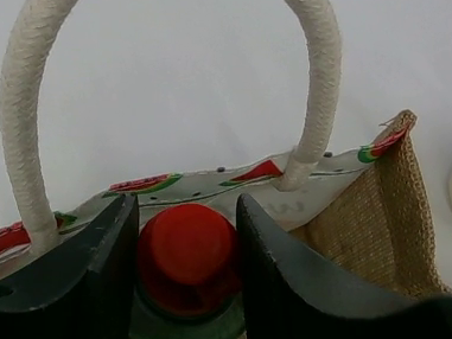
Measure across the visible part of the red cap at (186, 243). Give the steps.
Real size ≈ 3.1 cm
Edge pixels: (184, 204), (191, 315)
Size in pixels = √((191 − 184)² + (315 − 204)²) = 111 px
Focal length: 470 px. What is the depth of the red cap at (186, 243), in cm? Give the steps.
Depth = focal length × real size ÷ size in pixels = 470 × 3.1 ÷ 111 = 13.1 cm
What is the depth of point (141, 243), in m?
0.132
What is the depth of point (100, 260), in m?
0.092
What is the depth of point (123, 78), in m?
0.392
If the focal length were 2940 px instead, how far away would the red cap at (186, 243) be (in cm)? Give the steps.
Depth = focal length × real size ÷ size in pixels = 2940 × 3.1 ÷ 111 = 82.1 cm
